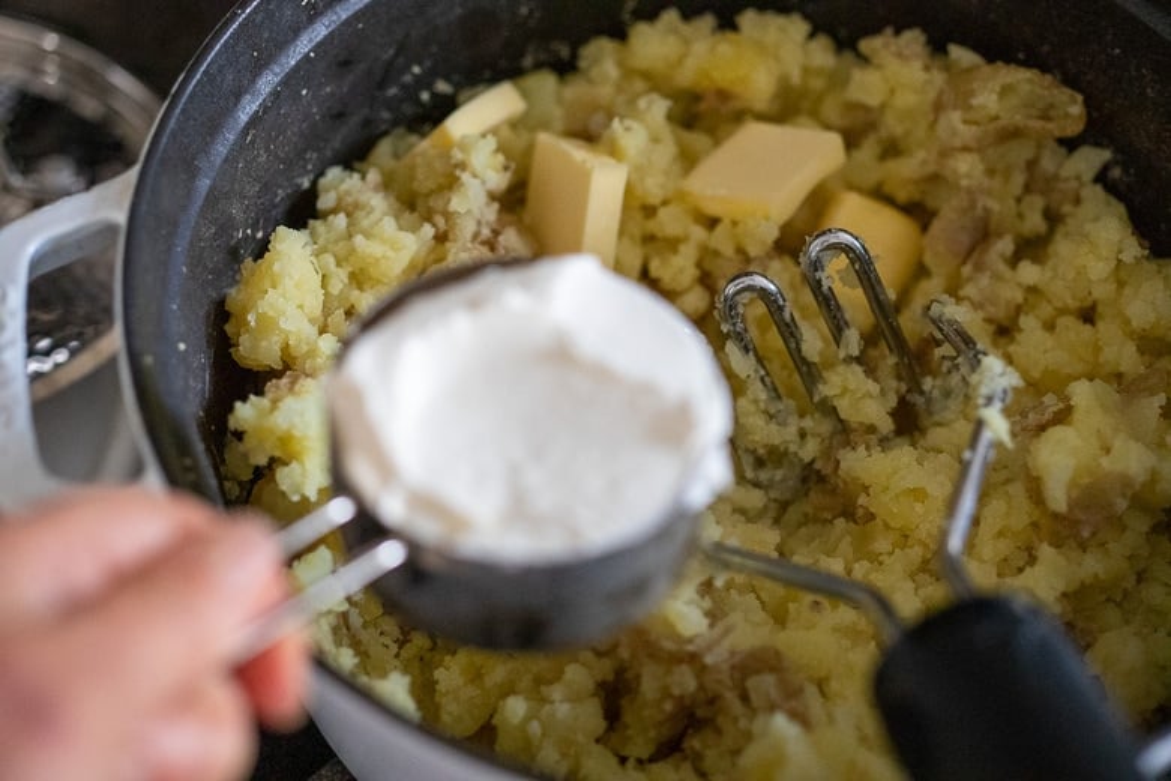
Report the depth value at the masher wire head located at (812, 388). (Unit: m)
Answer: Roughly 0.456 meters.
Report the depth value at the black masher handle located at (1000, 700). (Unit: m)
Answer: Roughly 0.320 meters.
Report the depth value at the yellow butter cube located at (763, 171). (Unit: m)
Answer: Roughly 0.475 meters.
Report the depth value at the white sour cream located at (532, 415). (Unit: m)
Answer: Roughly 0.324 meters.
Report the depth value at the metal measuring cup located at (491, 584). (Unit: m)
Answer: Roughly 0.322 meters.
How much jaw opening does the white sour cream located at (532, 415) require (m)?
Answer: Roughly 0.067 meters.
